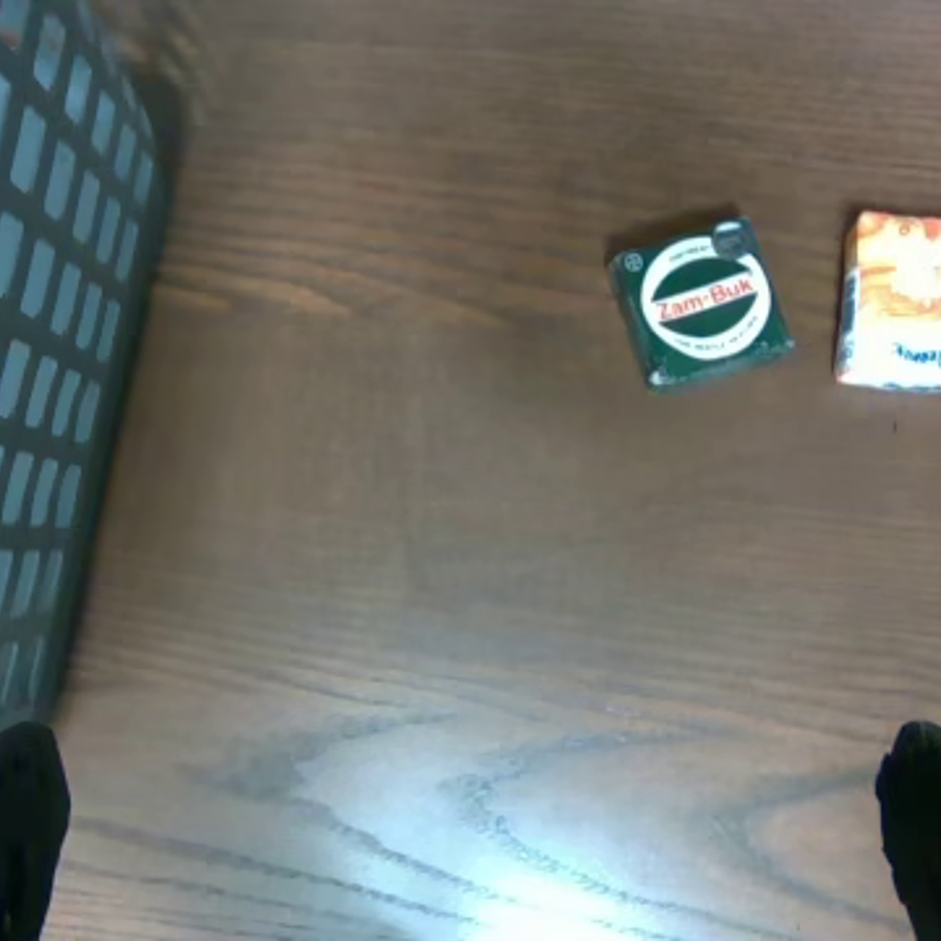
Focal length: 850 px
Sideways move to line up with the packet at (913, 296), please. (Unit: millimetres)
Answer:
Right 194 millimetres.
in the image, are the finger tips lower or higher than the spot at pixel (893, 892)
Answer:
Higher.
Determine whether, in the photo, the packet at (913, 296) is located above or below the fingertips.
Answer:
Above.
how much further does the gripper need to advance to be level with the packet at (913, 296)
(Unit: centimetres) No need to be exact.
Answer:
~29 centimetres.
